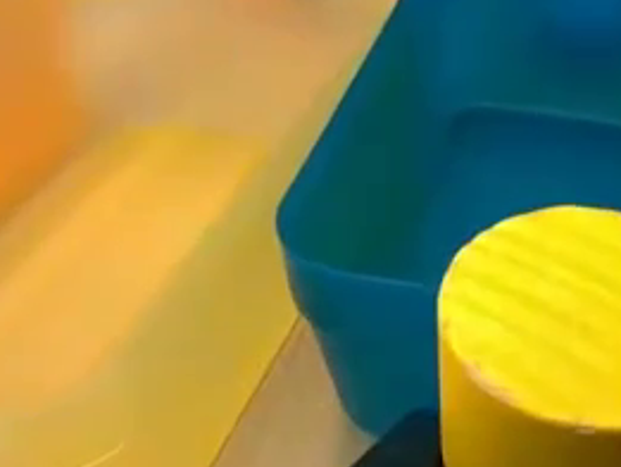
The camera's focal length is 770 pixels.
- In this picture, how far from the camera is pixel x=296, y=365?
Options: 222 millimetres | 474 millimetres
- 222 millimetres
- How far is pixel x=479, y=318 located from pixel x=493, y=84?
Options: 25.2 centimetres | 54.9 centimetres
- 25.2 centimetres
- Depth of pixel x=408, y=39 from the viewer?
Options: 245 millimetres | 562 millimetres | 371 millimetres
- 245 millimetres
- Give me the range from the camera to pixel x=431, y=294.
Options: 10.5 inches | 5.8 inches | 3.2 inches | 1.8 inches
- 5.8 inches
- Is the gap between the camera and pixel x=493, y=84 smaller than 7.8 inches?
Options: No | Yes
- No
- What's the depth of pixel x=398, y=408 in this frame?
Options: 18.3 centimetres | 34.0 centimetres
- 18.3 centimetres
